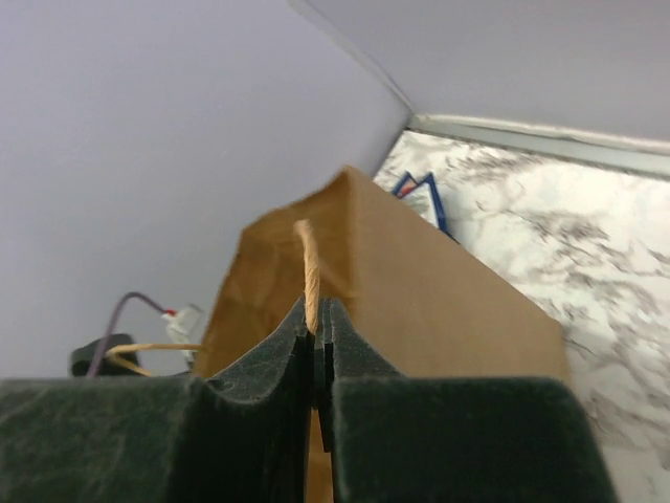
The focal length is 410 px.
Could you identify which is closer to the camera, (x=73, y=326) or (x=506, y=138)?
(x=506, y=138)

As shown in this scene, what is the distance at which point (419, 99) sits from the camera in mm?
722

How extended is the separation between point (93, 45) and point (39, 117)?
4.84 inches

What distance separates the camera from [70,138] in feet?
1.890

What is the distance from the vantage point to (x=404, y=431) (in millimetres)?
32

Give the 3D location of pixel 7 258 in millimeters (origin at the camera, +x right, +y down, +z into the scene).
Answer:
(-479, 7, 593)

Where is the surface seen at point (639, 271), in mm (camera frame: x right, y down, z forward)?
(284, 17, 383)

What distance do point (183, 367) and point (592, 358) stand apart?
68.0cm

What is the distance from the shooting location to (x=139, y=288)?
27.31 inches

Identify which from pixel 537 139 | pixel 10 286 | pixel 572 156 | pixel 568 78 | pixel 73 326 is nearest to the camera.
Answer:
pixel 568 78

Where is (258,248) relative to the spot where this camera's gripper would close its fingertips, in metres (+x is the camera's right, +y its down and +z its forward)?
(-0.055, -0.022, 0.172)

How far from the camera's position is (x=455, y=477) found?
30mm

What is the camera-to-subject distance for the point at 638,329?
0.365m

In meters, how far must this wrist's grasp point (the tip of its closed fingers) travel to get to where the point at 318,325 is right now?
0.036

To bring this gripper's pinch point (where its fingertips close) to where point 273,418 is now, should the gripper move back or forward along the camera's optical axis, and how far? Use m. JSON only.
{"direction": "back", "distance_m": 0.104}

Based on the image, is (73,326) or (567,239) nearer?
(567,239)

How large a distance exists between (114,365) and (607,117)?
60.6 cm

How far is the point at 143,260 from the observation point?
0.678m

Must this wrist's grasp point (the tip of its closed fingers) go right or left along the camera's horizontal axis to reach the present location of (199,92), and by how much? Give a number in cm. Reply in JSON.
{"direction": "left", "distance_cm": 20.3}

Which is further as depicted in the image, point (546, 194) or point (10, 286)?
point (10, 286)

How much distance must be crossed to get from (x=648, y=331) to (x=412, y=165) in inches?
17.20

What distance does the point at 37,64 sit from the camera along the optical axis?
21.03 inches

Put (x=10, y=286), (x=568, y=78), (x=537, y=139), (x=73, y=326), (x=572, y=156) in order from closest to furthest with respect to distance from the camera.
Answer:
(x=568, y=78) < (x=572, y=156) < (x=537, y=139) < (x=10, y=286) < (x=73, y=326)

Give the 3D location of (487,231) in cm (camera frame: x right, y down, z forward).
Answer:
(19.5, -2.9, 53.4)

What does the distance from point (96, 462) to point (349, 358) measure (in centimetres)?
6.2

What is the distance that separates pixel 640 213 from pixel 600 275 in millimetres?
72

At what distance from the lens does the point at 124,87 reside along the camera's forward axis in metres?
0.582
